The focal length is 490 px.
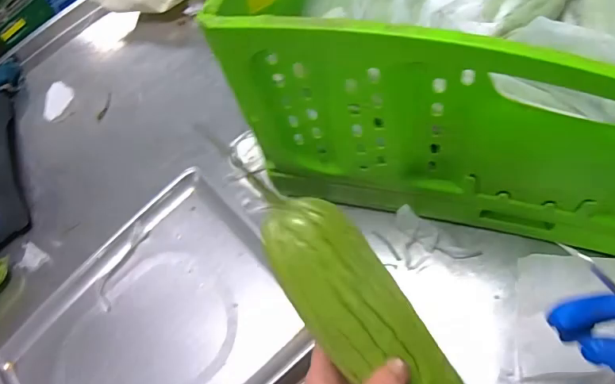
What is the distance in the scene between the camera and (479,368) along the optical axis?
478mm

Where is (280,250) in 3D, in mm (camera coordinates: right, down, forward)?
(-14, 30, 255)

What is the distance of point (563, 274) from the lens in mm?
504

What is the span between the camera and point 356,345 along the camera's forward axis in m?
0.255

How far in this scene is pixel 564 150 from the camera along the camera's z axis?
406mm

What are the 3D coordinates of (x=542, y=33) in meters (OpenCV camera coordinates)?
(0.221, -0.163, 0.420)

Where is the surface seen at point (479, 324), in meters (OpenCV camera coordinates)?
(0.189, 0.141, 0.499)

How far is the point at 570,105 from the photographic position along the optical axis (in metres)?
0.402

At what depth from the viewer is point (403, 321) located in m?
0.267

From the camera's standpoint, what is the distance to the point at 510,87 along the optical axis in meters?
0.423

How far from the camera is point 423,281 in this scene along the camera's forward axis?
1.745 ft

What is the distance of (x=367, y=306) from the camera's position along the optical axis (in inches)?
10.06
